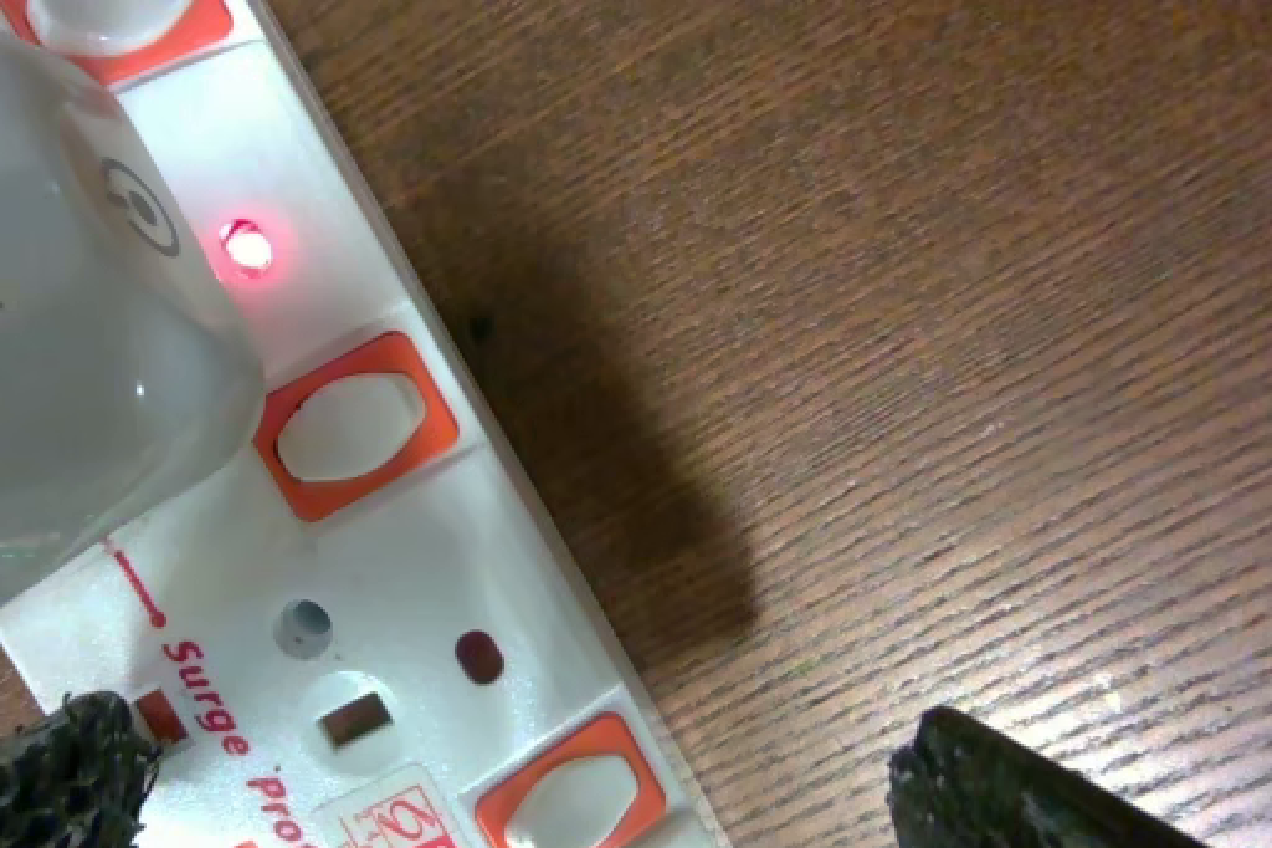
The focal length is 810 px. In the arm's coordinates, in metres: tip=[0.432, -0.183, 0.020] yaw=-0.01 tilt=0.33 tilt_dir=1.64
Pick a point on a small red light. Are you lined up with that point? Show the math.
Small red light: at (247, 244)
Where the gripper would land: (529, 722)
Error right in the picture ≈ -0.033 m
Error up in the picture ≈ 0.058 m
Picture right, in the arm's axes = (cos(yaw), sin(yaw)) = (cos(-0.01), sin(-0.01)) = (1.000, -0.010)
Picture up, in the arm's axes = (-sin(yaw), cos(yaw)) = (0.010, 1.000)
Move = error right · picture right + error up · picture up = -0.033 · (1.000, -0.010) + 0.058 · (0.010, 1.000) = (-0.032, 0.058) m
New position = tip + move = (0.432, -0.183) + (-0.032, 0.058) = (0.400, -0.125) m
Distance to move = √((-0.032)² + 0.058²) = 0.066 m
Lined up (within 0.02 m)? 0.066 ≥ 0.02, so no
